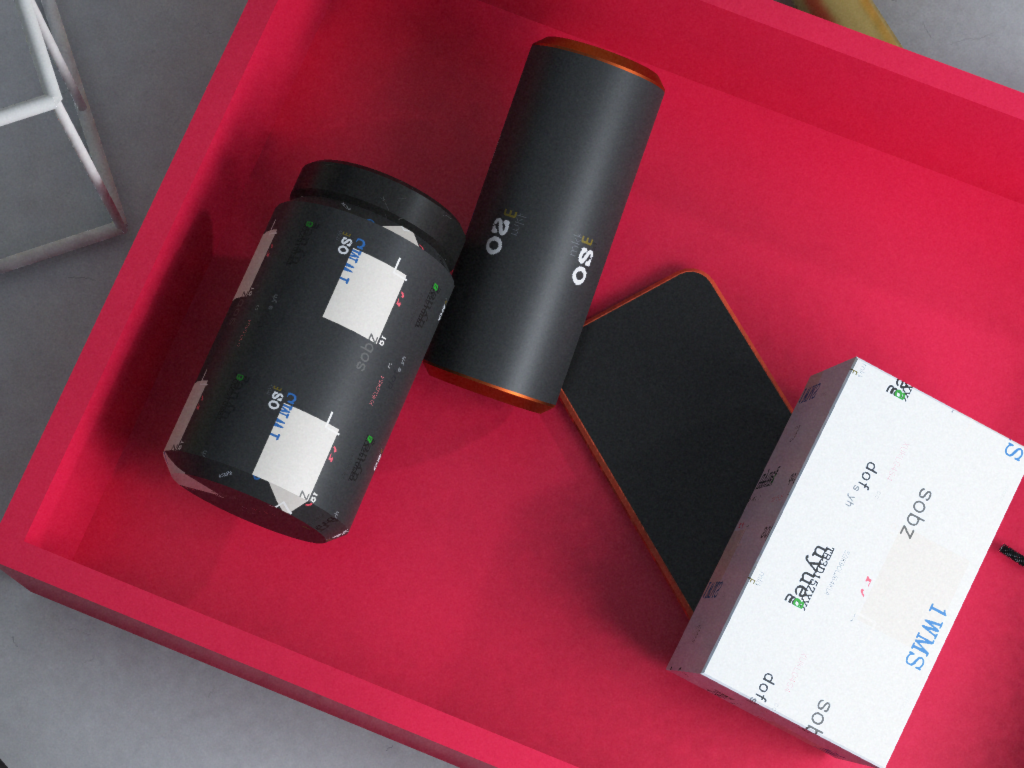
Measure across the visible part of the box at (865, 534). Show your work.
Real size ≈ 12.8 cm
Endpoints: (772, 724), (933, 398)
Size in pixels = sqrt((933 - 772)^2 + (724 - 398)^2) = 364 px
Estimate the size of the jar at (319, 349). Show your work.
Real size ≈ 13.4 cm
Endpoints: (243, 518), (397, 179)
Size in pixels = sqrt((397 - 243)^2 + (518 - 179)^2) = 372 px
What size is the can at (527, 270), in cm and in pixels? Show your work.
Real size ≈ 13.3 cm
Endpoints: (484, 395), (604, 50)
Size in pixels = sqrt((604 - 484)^2 + (395 - 50)^2) = 365 px
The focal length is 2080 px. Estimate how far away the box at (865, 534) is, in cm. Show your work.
Depth = focal length * real size / size in pixels = 2080 * 12.8 / 364 = 73.1 cm
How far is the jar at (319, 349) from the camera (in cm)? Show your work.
Depth = focal length * real size / size in pixels = 2080 * 13.4 / 372 = 74.9 cm
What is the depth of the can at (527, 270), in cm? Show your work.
Depth = focal length * real size / size in pixels = 2080 * 13.3 / 365 = 75.8 cm
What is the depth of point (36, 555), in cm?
72.2
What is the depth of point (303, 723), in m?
0.78
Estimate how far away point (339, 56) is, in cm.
84.8
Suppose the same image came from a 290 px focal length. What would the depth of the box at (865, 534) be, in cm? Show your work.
Depth = focal length * real size / size in pixels = 290 * 12.8 / 364 = 10.2 cm
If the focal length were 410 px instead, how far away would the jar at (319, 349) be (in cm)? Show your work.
Depth = focal length * real size / size in pixels = 410 * 13.4 / 372 = 14.8 cm
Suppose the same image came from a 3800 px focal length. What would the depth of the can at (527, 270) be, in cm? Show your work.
Depth = focal length * real size / size in pixels = 3800 * 13.3 / 365 = 138.5 cm
